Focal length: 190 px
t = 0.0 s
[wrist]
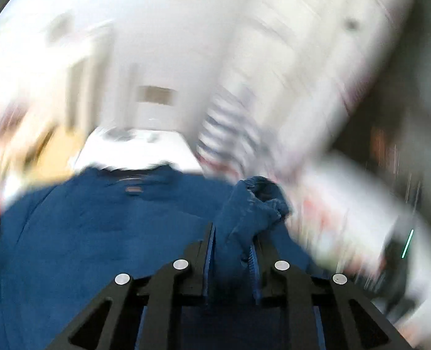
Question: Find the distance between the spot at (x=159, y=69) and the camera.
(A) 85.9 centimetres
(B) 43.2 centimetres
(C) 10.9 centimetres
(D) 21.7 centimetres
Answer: A

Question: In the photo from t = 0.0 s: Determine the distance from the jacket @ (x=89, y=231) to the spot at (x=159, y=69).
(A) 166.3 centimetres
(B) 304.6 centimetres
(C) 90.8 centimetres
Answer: C

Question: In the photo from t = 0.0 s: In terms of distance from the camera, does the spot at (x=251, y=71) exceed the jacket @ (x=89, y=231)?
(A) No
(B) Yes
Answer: B

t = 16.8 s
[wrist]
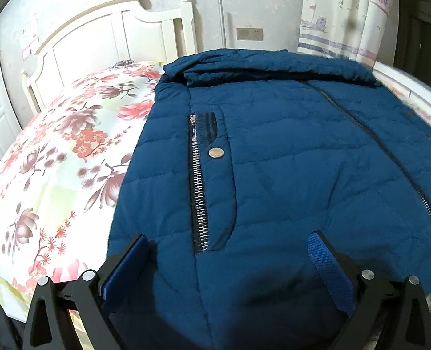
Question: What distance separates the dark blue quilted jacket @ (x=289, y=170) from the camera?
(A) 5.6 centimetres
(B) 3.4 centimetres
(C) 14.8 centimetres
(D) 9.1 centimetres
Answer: C

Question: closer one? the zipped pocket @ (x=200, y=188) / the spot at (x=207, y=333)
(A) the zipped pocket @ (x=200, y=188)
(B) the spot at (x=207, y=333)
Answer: B

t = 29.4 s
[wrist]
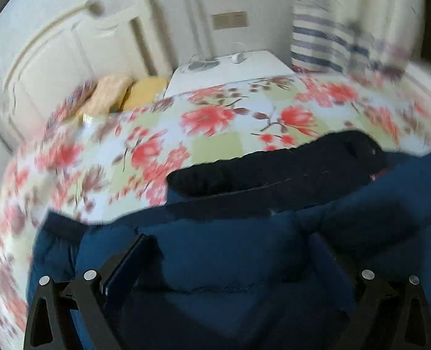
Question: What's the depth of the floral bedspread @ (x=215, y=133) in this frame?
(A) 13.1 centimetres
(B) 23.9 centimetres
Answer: B

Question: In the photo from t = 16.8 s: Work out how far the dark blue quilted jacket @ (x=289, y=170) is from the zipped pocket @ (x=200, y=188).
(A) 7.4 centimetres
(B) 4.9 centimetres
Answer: A

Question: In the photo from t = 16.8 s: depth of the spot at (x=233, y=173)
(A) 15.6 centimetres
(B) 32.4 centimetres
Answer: A

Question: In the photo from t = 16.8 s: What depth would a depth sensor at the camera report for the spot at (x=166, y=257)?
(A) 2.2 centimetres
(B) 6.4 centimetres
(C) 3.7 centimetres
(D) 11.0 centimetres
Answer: D

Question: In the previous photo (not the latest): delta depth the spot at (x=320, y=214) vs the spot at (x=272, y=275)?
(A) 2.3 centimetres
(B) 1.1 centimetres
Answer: A

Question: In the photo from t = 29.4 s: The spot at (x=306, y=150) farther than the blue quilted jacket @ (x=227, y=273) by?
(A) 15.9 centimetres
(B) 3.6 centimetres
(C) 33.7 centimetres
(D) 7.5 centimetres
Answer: D

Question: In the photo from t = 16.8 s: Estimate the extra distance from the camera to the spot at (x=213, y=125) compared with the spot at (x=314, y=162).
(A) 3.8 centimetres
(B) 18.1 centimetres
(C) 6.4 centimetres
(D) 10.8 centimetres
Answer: C

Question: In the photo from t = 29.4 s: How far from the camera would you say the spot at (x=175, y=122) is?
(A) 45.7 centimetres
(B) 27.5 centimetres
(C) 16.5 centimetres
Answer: B

